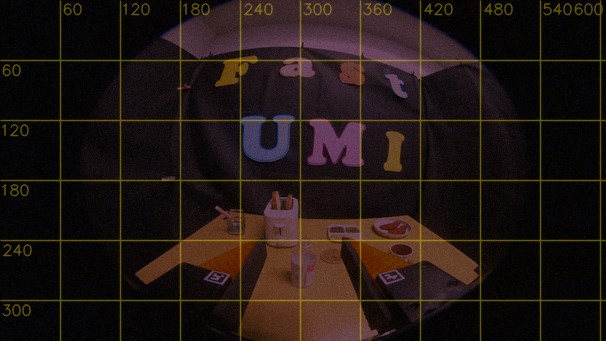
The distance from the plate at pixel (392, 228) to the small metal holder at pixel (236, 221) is 71.8 cm.
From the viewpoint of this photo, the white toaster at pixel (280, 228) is 49.1 cm away.
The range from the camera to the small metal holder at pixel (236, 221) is 56.2 cm.
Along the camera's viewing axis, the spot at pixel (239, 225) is 56.6 cm out.
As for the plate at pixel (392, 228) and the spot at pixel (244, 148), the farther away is the spot at pixel (244, 148).
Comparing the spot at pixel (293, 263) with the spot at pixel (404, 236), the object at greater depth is the spot at pixel (404, 236).
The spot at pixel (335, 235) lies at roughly 61.1 cm from the camera.
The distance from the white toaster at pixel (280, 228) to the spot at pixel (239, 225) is 20.7 cm.
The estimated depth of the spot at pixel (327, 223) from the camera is 75.9 cm.
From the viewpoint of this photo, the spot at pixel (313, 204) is 90.6 cm away.
